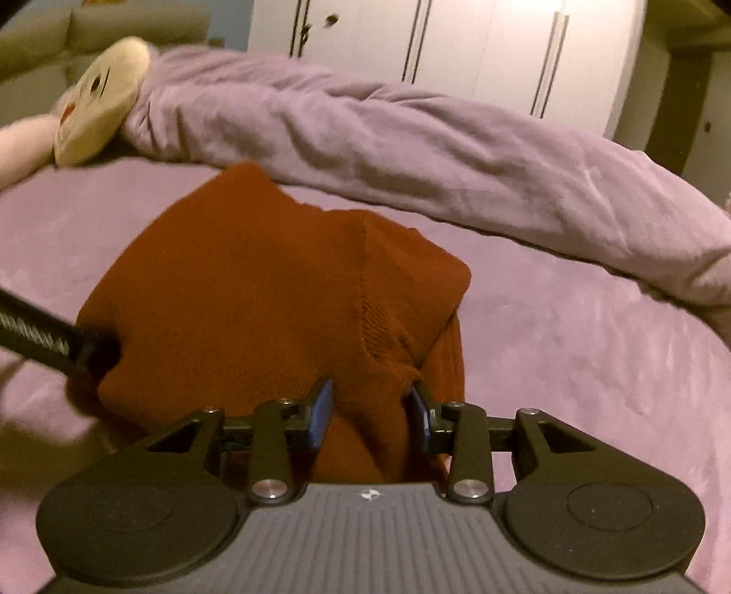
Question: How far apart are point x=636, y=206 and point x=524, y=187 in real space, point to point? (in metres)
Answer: 0.174

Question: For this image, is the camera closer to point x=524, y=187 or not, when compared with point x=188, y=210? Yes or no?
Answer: no

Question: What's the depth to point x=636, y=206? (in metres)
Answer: 0.346

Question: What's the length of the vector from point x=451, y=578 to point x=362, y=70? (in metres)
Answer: 2.301

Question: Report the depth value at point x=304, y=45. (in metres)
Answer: 1.706

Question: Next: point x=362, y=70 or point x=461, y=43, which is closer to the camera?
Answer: point x=461, y=43

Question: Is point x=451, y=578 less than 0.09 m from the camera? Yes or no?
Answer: yes

